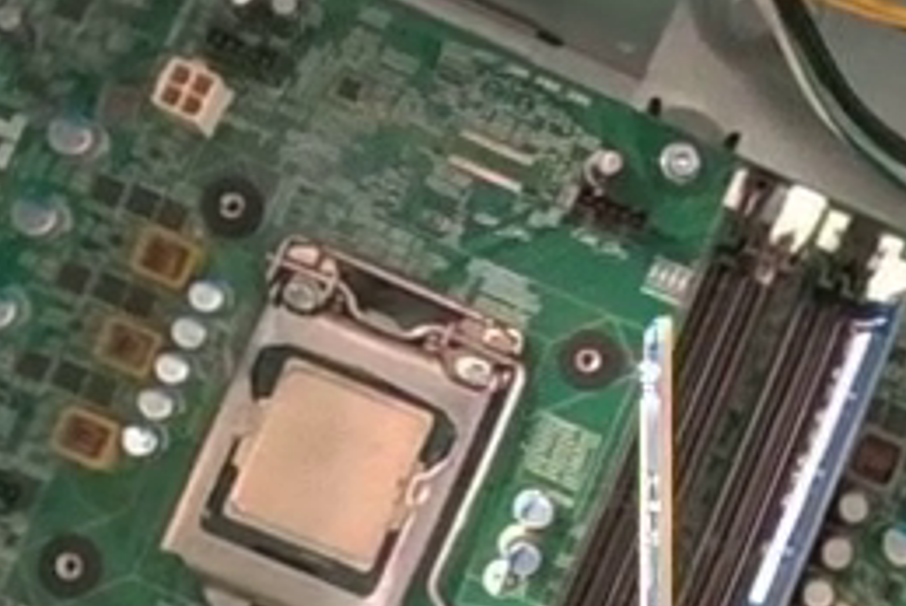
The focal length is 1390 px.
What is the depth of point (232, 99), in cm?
27.2
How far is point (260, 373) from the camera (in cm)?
26.4
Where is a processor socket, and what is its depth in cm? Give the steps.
Position in the image: (351, 439)
Edge pixels: (222, 410), (459, 506)
Span in the image = √((459 - 222)² + (506 - 410)²) = 256 px
Physical span ≈ 4.8 cm
Distance = focal length · physical span / span in the image = 1390 · 4.8 / 256 = 26.1 cm
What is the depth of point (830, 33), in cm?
29.3
